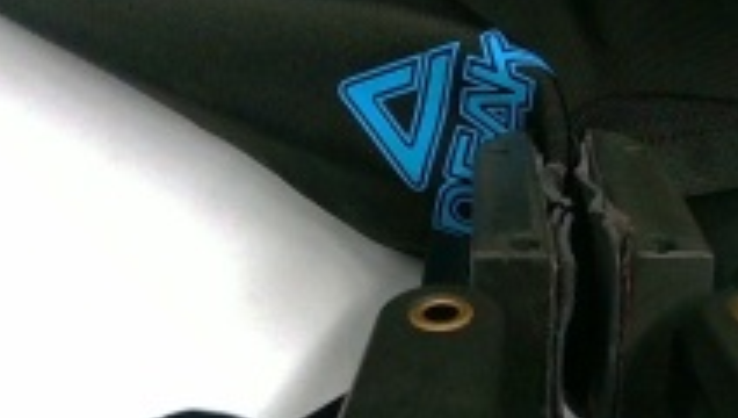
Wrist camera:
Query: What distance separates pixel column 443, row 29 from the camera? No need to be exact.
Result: 13 centimetres
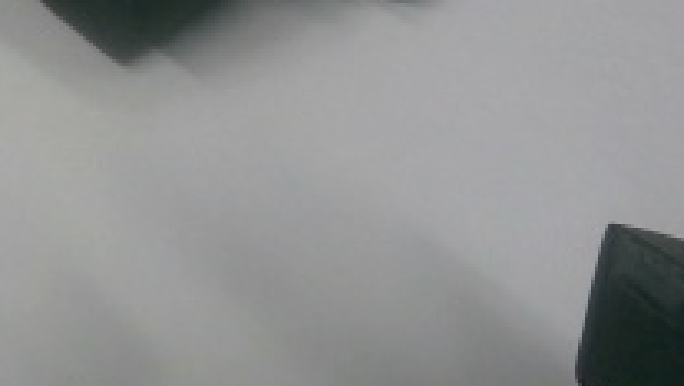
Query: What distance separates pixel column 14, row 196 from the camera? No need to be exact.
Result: 16 centimetres
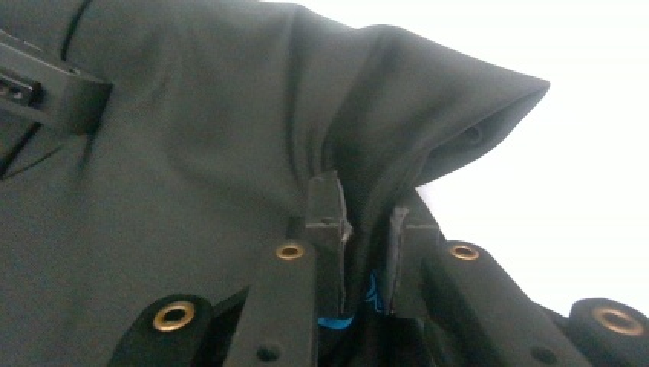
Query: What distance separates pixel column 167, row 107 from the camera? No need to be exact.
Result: 15 centimetres
